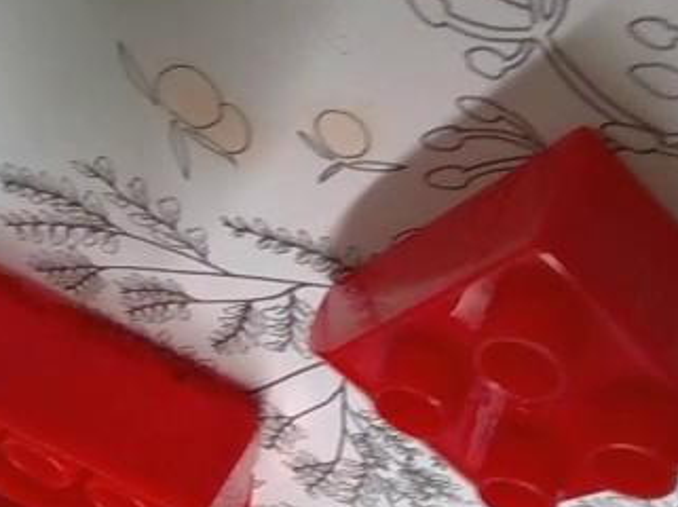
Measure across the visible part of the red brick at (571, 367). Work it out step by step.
Real span ≈ 3.8 cm
Edge pixels: (436, 220), (676, 481)
Span in pixels = √((676 − 436)² + (481 − 220)²) = 355 px
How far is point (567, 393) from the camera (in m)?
0.083
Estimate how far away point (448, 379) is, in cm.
8.8
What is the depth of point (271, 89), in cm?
9.5
